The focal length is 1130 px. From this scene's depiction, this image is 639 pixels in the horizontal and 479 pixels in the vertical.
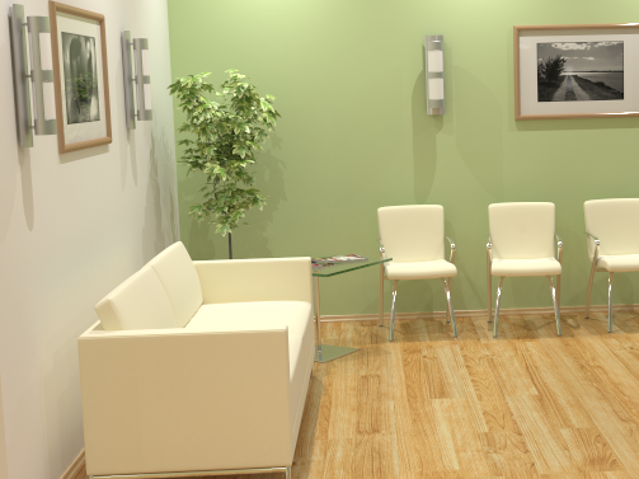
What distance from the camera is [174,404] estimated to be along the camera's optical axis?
490 cm

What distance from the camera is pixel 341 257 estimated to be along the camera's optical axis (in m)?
7.58

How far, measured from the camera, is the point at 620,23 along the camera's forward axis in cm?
816

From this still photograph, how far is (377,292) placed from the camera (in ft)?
28.0

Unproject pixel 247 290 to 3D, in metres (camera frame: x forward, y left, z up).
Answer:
(6.82, 0.43, -0.30)

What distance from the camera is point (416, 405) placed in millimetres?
6215

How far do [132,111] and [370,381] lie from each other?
214 centimetres

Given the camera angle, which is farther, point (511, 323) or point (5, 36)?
point (511, 323)

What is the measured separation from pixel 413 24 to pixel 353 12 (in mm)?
446

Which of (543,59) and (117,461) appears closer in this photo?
(117,461)

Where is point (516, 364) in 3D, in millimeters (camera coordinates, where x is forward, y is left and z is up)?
(7013, -1237, -785)

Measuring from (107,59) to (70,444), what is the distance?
218 cm

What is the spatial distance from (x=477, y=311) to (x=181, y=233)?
7.52 ft

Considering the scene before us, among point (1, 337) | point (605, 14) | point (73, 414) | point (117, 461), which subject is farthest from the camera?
point (605, 14)

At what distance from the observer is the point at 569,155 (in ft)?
27.3

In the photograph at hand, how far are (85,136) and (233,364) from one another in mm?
1658

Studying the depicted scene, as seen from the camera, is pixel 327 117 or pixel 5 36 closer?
pixel 5 36

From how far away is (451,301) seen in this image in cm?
788

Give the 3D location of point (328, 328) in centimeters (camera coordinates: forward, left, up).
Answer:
(835, -7, -65)

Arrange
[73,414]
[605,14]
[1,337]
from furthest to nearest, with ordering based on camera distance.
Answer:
[605,14]
[73,414]
[1,337]

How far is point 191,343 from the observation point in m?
4.86

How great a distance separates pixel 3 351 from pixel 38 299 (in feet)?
1.67

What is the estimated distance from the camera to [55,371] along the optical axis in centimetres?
520
